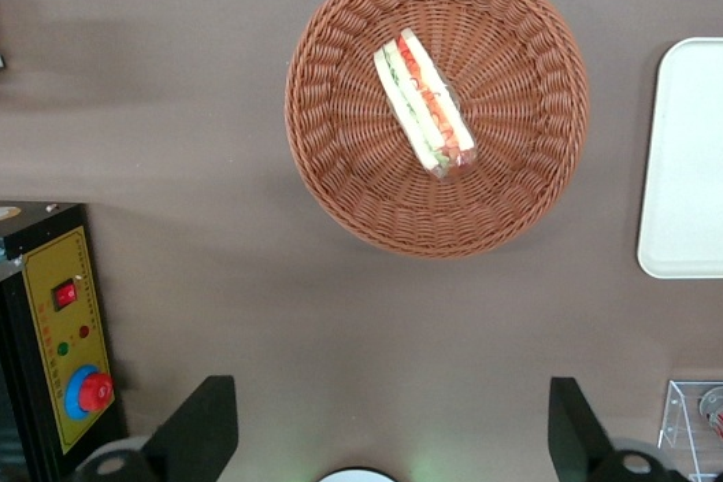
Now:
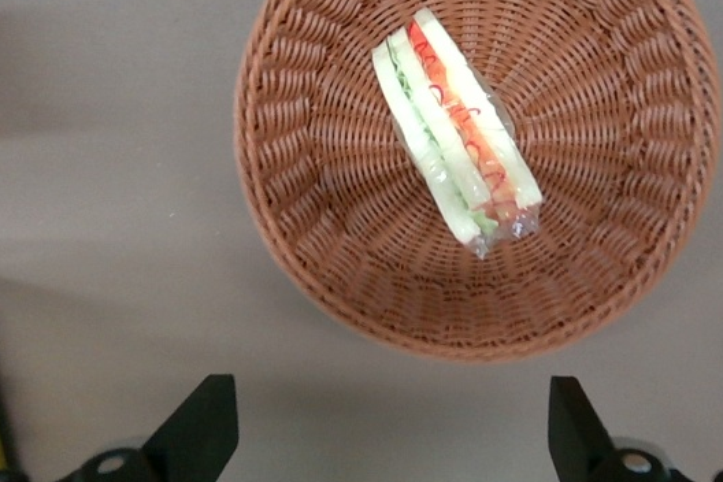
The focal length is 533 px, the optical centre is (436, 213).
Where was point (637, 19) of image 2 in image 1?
[539, 39]
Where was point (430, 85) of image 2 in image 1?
[410, 78]
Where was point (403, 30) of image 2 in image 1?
[393, 42]
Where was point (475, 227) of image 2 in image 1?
[436, 161]
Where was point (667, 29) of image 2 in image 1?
[556, 47]
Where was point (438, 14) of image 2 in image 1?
[416, 31]
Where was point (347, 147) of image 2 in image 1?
[355, 116]
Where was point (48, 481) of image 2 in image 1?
[132, 354]
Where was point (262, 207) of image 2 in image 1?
[301, 153]
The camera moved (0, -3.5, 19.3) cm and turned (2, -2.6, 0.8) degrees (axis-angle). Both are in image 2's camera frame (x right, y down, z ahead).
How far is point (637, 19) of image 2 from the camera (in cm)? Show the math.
Same point in image 1: (539, 39)
Lens distortion: small
Corrected for the turn = (539, 39) rotated by (-2, 2.6, -0.8) degrees = (561, 56)
Parallax in x = 561 - 637 = -76 px
Pixels from centre = 561 - 436 = 125 px
Depth = (focal length * move right - pixels from centre * move ahead) / parallax = (533 * 0 - 125 * 19.3) / (-76) = (0 - 2412.5) / (-76) = -2412.5 / (-76) = 31.7 cm
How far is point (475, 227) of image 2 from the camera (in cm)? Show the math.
Same point in image 1: (436, 161)
Lens distortion: small
Corrected for the turn = (436, 161) rotated by (-2, 2.6, -0.8) degrees = (460, 180)
Parallax in y = 180 - 227 = -47 px
Pixels from centre = 180 - 213 = -33 px
Depth = (focal length * move down - pixels from centre * move ahead) / parallax = (533 * (-3.5) - (-33) * 19.3) / (-47) = (-1865.5 - (-636.9)) / (-47) = -1228.6 / (-47) = 26.1 cm
